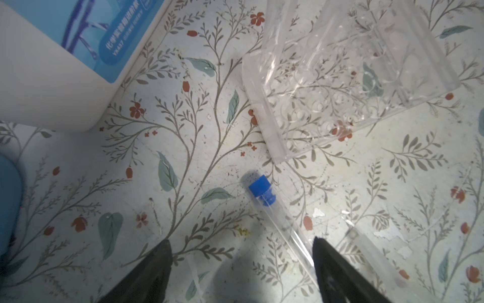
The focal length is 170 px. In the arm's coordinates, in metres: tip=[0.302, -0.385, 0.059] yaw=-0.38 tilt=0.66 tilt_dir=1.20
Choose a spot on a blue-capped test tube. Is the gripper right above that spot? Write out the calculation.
Blue-capped test tube: at (261, 188)
Going straight down, the gripper lands at: (241, 230)
Offset right in the image ≈ 0.016 m
Offset up in the image ≈ 0.031 m
Image right, in the arm's axes = (cos(yaw), sin(yaw)) = (cos(-0.38), sin(-0.38)) = (0.929, -0.371)
Image up, in the arm's axes = (-sin(yaw), cos(yaw)) = (0.371, 0.929)
Move = offset right · image right + offset up · image up = 0.016 · (0.929, -0.371) + 0.031 · (0.371, 0.929) = (0.026, 0.023) m
Goal = tip + move = (0.302, -0.385) + (0.026, 0.023) = (0.328, -0.362) m
Length of the move = √(0.026² + 0.023²) = 0.035 m
Lined up (within 0.02 m)? 0.035 ≥ 0.02, so no
